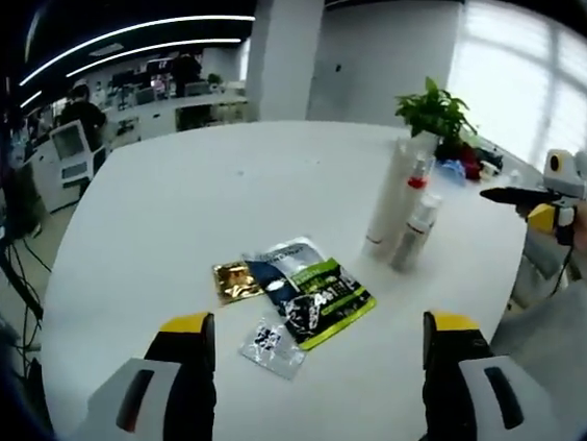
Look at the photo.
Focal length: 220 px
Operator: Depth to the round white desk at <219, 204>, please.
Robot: The range from the camera to the round white desk at <219, 204> is 41.2 centimetres.
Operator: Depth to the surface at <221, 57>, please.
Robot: The range from the camera to the surface at <221, 57> is 413.0 centimetres.
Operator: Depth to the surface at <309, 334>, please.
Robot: The range from the camera to the surface at <309, 334> is 22.0 centimetres.
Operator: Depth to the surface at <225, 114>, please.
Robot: The range from the camera to the surface at <225, 114> is 282.4 centimetres.
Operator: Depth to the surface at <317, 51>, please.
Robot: The range from the camera to the surface at <317, 51> is 281.4 centimetres.
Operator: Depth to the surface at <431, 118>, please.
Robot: The range from the camera to the surface at <431, 118> is 69.8 centimetres.
